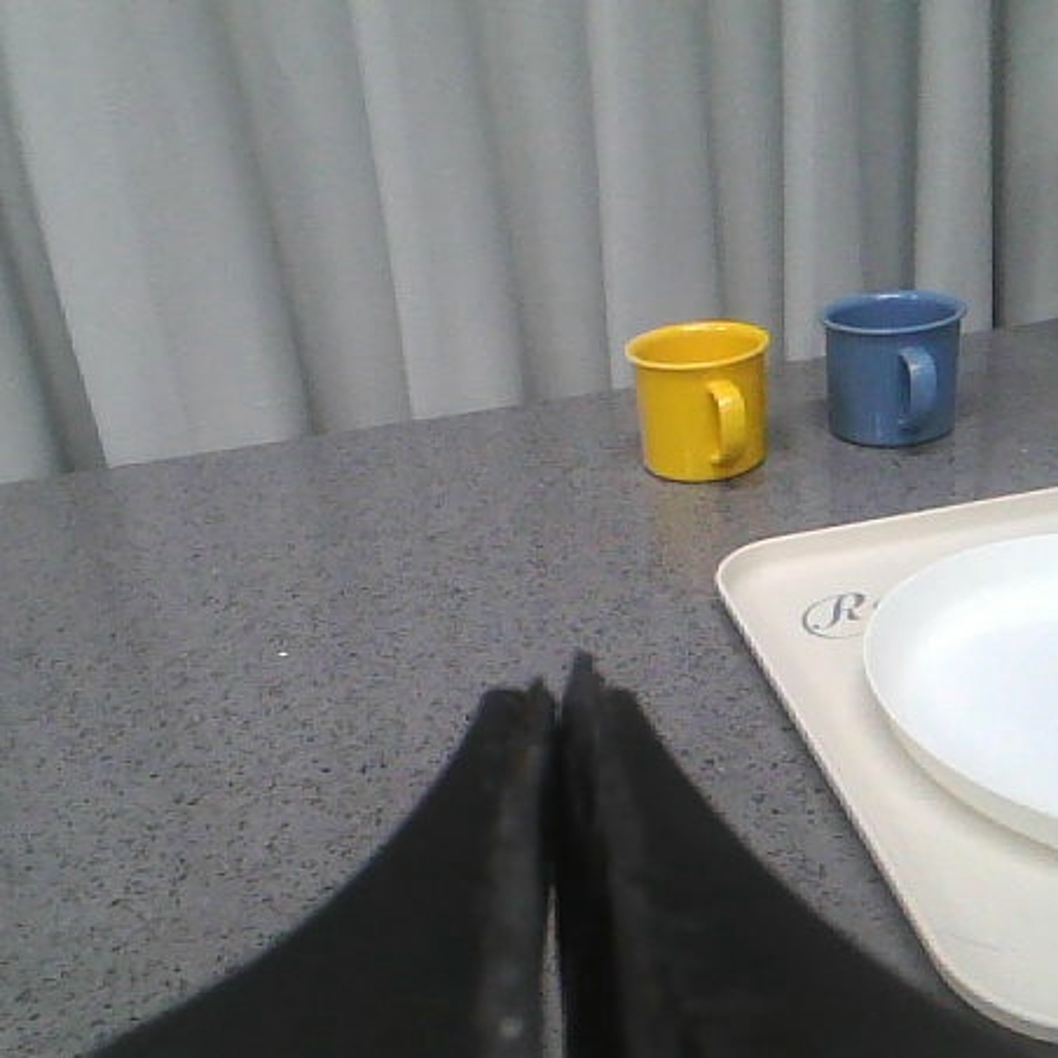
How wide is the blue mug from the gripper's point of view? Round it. 7cm
